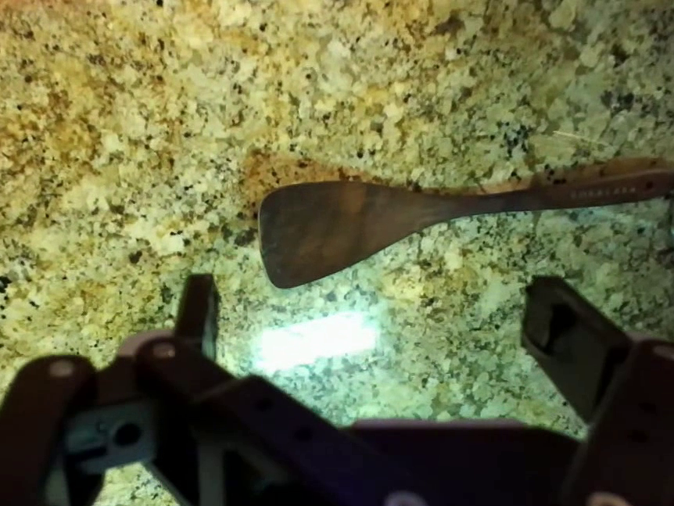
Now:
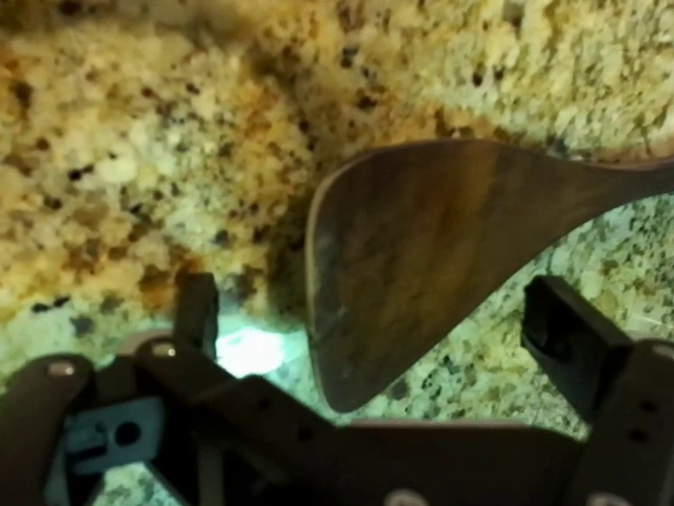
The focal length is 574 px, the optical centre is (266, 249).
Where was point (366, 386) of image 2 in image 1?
[292, 281]
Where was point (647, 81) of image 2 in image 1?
[473, 155]
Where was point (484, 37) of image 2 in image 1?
[361, 137]
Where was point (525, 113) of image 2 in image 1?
[390, 169]
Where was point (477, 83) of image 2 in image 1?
[360, 156]
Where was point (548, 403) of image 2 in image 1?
[432, 326]
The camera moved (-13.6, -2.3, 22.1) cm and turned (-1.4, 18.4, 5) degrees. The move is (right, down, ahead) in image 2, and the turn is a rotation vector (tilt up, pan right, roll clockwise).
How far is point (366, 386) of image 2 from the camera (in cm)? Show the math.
In image 1: (292, 281)
Lens distortion: small
With the camera's turn undone = (292, 281) rotated by (1.4, -18.4, -5) degrees = (106, 274)
Parallax in x = 106 - 366 = -260 px
Pixels from centre = 106 - 266 = -160 px
Depth = (focal length * move right - pixels from centre * move ahead) / parallax = (574 * (-13.6) - (-160) * 22.1) / (-260) = (-7806.4 - (-3536)) / (-260) = -4270.4 / (-260) = 16.4 cm
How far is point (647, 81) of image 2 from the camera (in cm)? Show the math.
In image 1: (473, 155)
Lens distortion: small
With the camera's turn undone = (473, 155) rotated by (1.4, -18.4, -5) degrees = (272, 137)
Parallax in x = 272 - 647 = -375 px
Pixels from centre = 272 - 266 = 6 px
Depth = (focal length * move right - pixels from centre * move ahead) / parallax = (574 * (-13.6) - 6 * 22.1) / (-375) = (-7806.4 - 132.6) / (-375) = -7939 / (-375) = 21.2 cm
